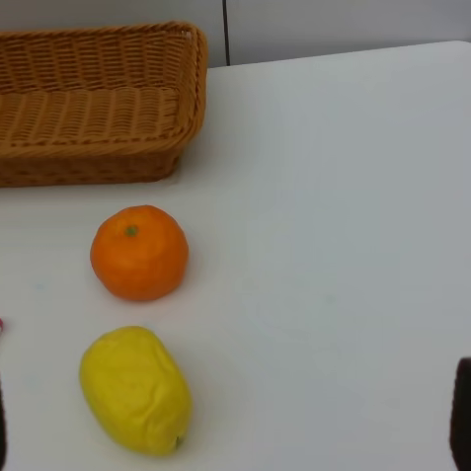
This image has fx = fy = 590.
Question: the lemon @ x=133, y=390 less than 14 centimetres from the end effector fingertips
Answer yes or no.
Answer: No.

